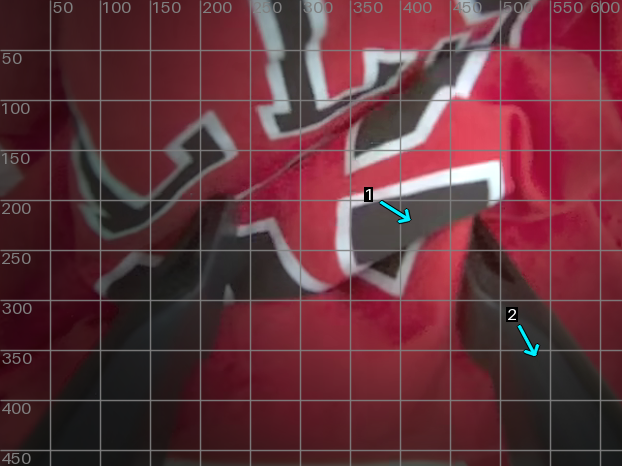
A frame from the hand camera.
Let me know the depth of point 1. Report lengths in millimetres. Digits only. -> 84
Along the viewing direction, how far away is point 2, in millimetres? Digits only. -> 71
